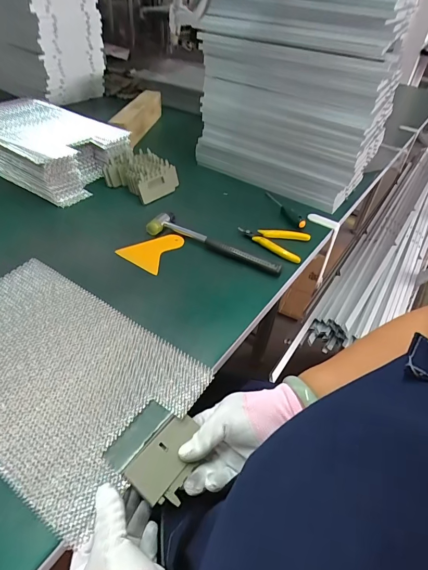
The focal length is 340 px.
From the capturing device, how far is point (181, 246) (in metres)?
0.578

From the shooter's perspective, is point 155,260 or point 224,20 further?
point 224,20

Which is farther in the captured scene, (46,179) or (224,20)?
(224,20)

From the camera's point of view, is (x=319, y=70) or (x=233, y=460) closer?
(x=233, y=460)

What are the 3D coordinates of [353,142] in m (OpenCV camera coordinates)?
(0.241, -0.245, 0.594)

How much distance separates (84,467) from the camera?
1.066ft

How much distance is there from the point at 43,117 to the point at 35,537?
29.10 inches

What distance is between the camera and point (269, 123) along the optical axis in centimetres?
65.0

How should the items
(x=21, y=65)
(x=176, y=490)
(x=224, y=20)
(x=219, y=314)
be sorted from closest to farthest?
1. (x=176, y=490)
2. (x=219, y=314)
3. (x=224, y=20)
4. (x=21, y=65)

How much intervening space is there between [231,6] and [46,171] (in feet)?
1.724

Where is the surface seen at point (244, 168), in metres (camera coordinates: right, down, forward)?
(0.066, -0.248, 0.735)

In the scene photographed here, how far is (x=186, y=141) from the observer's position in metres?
0.779

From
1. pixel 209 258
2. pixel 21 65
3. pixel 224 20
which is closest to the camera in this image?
pixel 209 258

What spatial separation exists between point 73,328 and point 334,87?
0.550m

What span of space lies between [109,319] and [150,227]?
7.99 inches

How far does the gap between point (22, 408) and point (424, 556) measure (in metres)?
0.359

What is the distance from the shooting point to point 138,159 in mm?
702

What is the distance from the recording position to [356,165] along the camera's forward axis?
0.615 metres

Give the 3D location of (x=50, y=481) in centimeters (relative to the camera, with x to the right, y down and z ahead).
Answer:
(-14.9, 18.0, 31.5)

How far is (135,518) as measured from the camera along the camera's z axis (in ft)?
1.041

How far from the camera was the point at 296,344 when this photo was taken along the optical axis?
630 millimetres

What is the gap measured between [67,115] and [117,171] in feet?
0.629

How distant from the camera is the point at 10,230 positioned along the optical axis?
2.130ft
